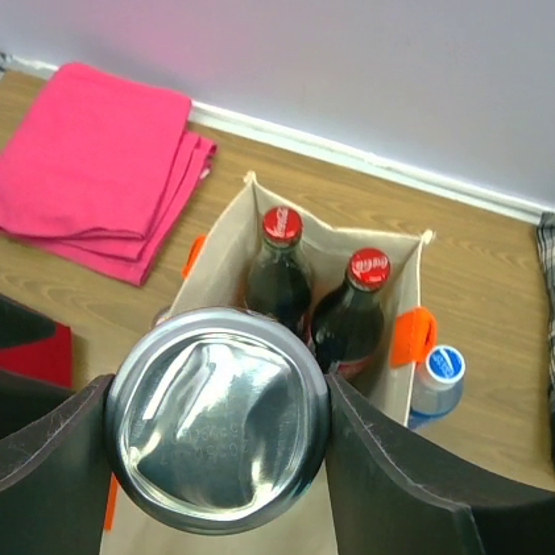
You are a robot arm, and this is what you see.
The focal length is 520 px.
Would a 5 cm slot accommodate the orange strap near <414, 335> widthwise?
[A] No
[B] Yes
[B] Yes

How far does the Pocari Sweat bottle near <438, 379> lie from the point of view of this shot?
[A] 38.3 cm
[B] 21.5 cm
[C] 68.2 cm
[A] 38.3 cm

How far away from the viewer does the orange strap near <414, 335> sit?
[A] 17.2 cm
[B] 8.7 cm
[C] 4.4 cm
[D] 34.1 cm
[D] 34.1 cm

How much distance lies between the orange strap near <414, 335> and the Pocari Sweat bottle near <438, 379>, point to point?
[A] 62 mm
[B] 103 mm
[A] 62 mm

